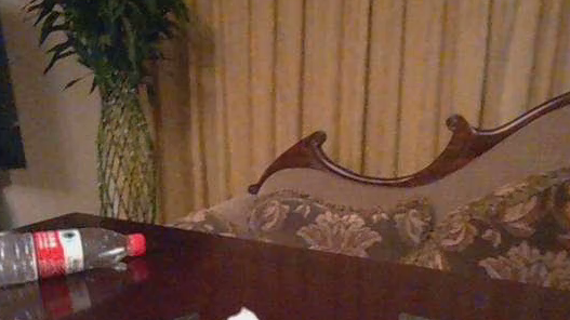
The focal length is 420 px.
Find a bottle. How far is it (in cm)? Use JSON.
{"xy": [11, 258], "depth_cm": 52.5}
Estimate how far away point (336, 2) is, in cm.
215.9
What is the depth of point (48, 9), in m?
1.942
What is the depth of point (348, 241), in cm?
158.3
